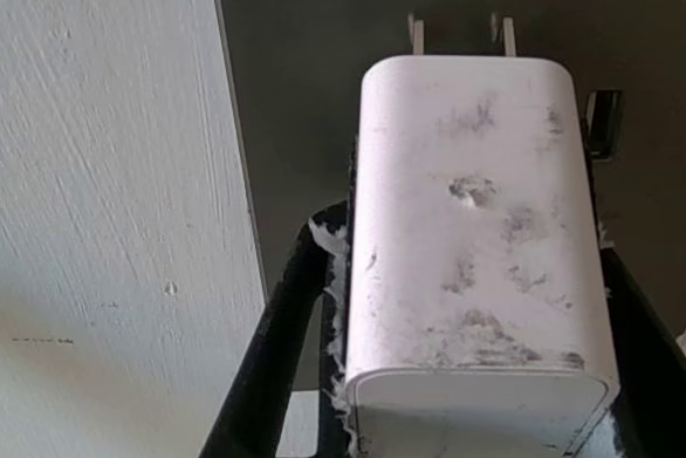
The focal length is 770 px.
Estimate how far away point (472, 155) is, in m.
0.095
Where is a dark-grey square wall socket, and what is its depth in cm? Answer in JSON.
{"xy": [656, 15], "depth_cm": 11.4}
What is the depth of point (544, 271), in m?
0.088
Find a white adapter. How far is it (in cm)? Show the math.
Pixel: (479, 332)
Opposite edges: (350, 280), (602, 280)
Size in pixels = 602 − 350 = 252 px
Actual size ≈ 2.9 cm
Distance = focal length × actual size / size in pixels = 770 × 2.9 / 252 = 8.9 cm
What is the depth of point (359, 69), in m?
0.117
